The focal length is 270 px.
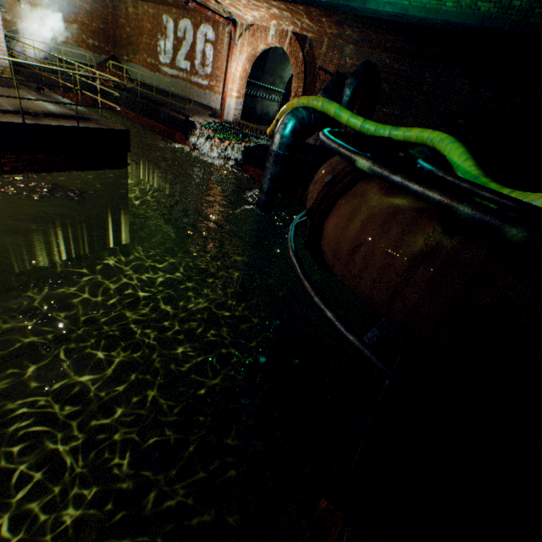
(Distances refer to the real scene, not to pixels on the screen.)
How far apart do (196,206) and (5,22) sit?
501 inches

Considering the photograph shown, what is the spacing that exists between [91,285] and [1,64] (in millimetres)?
6551

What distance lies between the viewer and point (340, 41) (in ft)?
34.8

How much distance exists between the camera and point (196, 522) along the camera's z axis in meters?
5.25

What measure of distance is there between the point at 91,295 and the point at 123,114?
40.4 ft

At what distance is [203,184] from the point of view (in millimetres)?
14375

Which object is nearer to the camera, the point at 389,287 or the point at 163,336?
the point at 389,287

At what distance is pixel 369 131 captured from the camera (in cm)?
842

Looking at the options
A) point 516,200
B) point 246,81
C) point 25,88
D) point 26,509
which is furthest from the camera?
point 246,81

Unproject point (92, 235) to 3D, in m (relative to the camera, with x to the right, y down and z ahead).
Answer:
(-6.38, -1.29, 9.70)

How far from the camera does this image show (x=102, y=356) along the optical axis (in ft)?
25.9

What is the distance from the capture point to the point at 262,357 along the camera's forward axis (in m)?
4.26

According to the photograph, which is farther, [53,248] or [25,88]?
[25,88]

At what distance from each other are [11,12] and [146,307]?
1700cm

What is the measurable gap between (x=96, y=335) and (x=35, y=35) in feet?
56.9

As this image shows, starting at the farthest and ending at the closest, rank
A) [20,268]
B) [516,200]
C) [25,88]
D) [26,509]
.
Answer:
1. [25,88]
2. [20,268]
3. [26,509]
4. [516,200]

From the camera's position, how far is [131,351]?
8.17m

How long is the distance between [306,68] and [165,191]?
9849 millimetres

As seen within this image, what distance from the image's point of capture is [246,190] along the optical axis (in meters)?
12.9

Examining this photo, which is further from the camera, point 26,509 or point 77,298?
point 77,298

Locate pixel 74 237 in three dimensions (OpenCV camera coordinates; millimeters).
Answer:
(-6687, -1136, 9203)

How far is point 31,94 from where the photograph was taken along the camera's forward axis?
348 inches

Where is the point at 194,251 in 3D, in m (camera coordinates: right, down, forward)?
(-3.75, -0.93, 13.27)
